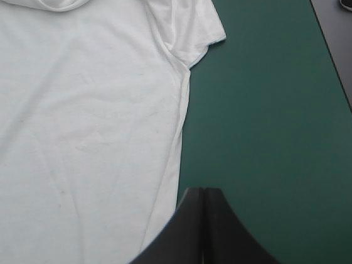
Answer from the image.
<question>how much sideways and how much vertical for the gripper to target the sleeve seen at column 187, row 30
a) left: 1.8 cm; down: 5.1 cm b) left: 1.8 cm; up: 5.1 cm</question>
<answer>b</answer>
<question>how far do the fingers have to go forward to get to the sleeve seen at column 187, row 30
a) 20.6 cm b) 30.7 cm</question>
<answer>b</answer>
